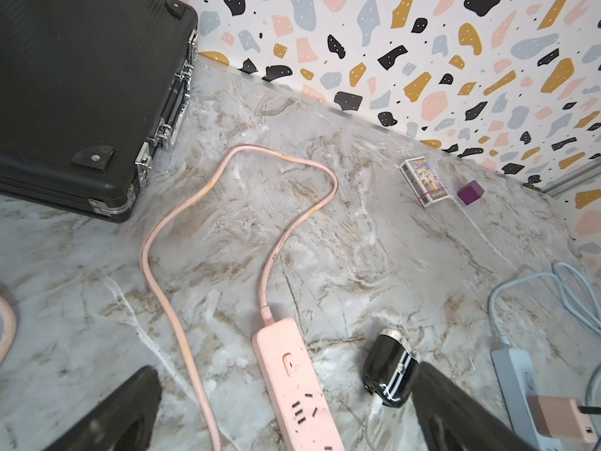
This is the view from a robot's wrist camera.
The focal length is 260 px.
**Sliding the white power strip seen at (512, 361) away from the pink power strip seen at (309, 429)? Push it left or right, as the camera sees it?**
right

**If someone named the wrong side of the white power strip seen at (512, 361) for the pink power strip seen at (309, 429) from the camera's view, which side would a correction say: left or right?**
left

**Pushing the case seen at (58, 76) from its left side in the image, would it travel toward the middle or the edge of the photo?**
the middle

**To focus on the white power strip seen at (512, 361) instead of the pink power strip seen at (309, 429), should a photographer set the lens farther or nearer?**
farther

